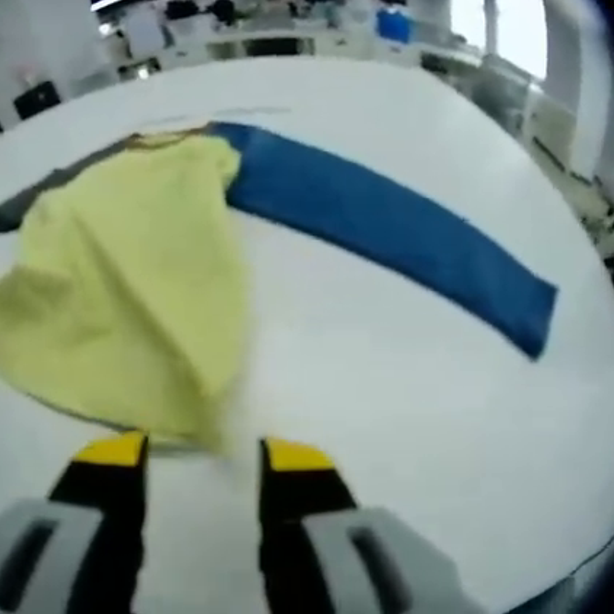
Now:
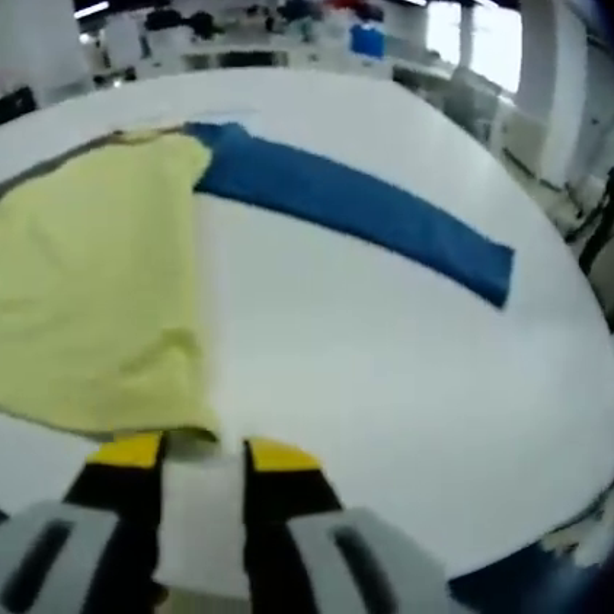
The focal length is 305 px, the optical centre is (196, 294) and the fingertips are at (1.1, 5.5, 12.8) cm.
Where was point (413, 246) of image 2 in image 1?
[452, 285]
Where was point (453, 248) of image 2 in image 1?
[494, 289]
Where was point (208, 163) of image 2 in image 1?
[238, 167]
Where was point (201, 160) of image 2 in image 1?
[230, 163]
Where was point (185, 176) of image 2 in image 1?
[214, 181]
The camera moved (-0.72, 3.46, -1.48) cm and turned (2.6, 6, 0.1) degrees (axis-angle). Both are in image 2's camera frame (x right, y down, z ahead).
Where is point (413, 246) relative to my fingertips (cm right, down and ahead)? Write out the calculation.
In image 1: (452, 285)
Lens distortion: too large to triangulate
Estimated depth: about 19.0 cm
Right of the camera: about 16.7 cm
Down from the camera: about -3.7 cm
Offset = (right, down, depth) - fingertips = (16.7, -3.7, 19.0) - (1.1, 5.5, 12.8) = (15.6, -9.2, 6.2) cm
Between the fingers? no
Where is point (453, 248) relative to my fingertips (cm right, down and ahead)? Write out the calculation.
In image 1: (494, 289)
Lens distortion: too large to triangulate
Estimated depth: about 18.1 cm
Right of the camera: about 20.9 cm
Down from the camera: about -3.8 cm
Offset = (right, down, depth) - fingertips = (20.9, -3.8, 18.1) - (1.1, 5.5, 12.8) = (19.8, -9.3, 5.3) cm
Between the fingers? no
